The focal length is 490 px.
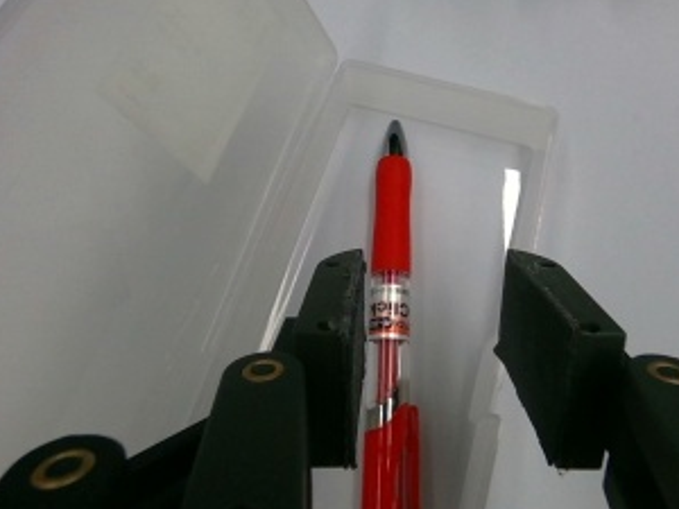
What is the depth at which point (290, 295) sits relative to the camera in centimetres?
15.4

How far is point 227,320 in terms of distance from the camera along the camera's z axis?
0.153 m

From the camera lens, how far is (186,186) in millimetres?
126

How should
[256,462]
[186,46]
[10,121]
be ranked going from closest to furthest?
[256,462] < [10,121] < [186,46]

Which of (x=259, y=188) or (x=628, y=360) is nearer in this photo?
(x=628, y=360)

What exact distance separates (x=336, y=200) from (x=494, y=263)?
0.056m

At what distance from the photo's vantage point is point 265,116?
148mm

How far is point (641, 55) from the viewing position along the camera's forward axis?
17.8 cm

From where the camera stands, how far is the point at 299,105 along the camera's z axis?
0.544 feet

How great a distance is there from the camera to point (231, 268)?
15.6 centimetres

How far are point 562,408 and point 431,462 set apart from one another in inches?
2.77

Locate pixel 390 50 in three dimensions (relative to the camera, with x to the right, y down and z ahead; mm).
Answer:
(20, -78, 188)

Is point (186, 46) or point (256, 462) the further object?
point (186, 46)

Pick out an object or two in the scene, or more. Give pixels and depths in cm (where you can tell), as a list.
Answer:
- clear plastic case [528, 132]
- red plastic pen [390, 259]: 14.4 cm

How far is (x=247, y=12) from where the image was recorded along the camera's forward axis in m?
0.135

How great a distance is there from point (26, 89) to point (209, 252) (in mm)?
61

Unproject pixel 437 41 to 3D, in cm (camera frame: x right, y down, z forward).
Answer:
(3.8, -8.3, 18.8)
